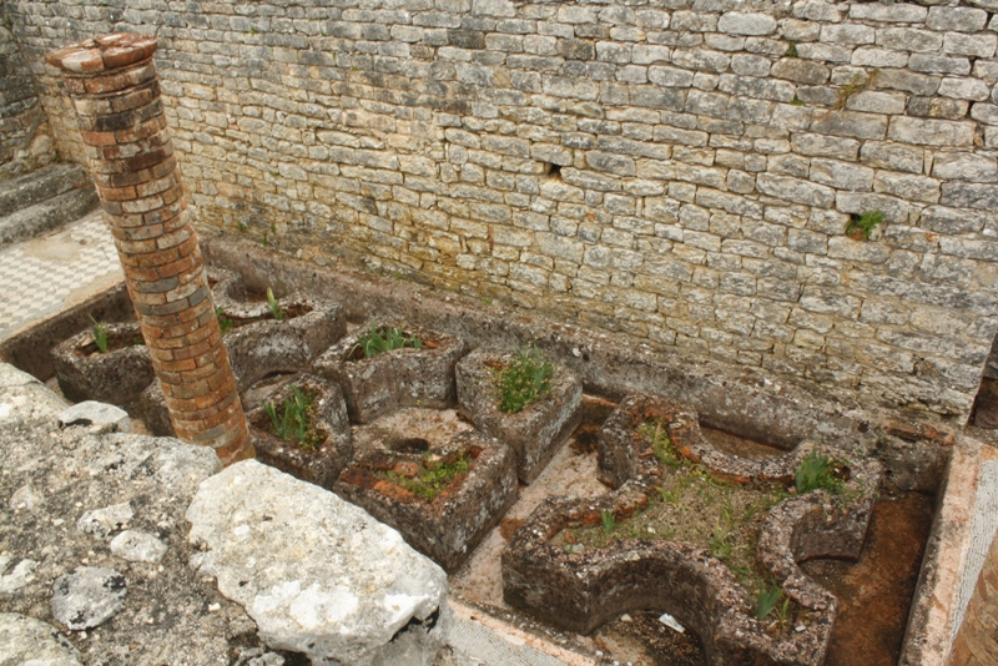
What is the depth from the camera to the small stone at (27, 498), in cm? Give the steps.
Opposite edges: (9, 500), (41, 500)
Real span across the line of sight ≈ 13.2 cm
Span in pixels = 41 - 9 = 32 px
Focal length ≈ 780 px
Distance from the camera = focal length × real span / span in pixels = 780 × 13.2 / 32 = 321.8 cm
